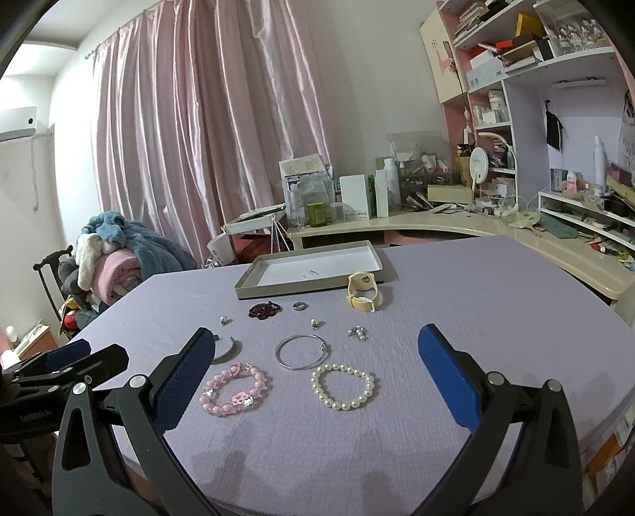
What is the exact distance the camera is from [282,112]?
1128 millimetres

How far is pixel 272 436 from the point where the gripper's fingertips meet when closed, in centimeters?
15.7

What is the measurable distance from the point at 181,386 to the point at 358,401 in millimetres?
198

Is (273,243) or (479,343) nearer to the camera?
(479,343)

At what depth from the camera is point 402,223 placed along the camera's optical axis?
887mm

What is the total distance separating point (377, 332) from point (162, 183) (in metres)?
1.507

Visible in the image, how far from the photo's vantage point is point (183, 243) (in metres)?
1.342

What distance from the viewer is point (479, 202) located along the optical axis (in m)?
0.890

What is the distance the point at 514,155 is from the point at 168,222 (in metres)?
1.840

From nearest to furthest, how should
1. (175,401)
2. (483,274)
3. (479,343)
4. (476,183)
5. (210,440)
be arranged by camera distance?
(175,401), (210,440), (479,343), (483,274), (476,183)

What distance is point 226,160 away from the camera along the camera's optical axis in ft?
3.967

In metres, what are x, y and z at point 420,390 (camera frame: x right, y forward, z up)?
(0.109, 0.214, -0.139)

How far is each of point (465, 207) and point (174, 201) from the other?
152.7 centimetres

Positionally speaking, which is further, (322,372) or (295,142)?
(295,142)

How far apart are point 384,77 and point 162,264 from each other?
1578 millimetres

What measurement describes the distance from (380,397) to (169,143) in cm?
154.2

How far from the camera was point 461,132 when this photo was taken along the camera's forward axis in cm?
110.1

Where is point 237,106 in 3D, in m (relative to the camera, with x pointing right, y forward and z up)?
(-0.414, 1.048, 0.791)

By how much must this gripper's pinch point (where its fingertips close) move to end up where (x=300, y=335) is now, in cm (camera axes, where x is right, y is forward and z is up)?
(-2.5, 21.4, -7.6)

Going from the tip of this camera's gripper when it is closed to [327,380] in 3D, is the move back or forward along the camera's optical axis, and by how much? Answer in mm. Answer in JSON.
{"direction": "forward", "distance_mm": 128}

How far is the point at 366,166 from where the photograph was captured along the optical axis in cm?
124.3

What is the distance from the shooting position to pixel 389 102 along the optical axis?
3.626 feet

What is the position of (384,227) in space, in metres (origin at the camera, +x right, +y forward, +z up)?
(0.253, 0.889, 0.115)

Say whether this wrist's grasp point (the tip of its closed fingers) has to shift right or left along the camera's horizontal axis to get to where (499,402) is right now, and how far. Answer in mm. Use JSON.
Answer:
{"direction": "right", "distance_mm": 54}

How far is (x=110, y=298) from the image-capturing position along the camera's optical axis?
2.691ft

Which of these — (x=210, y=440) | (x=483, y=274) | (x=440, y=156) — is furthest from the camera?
(x=440, y=156)
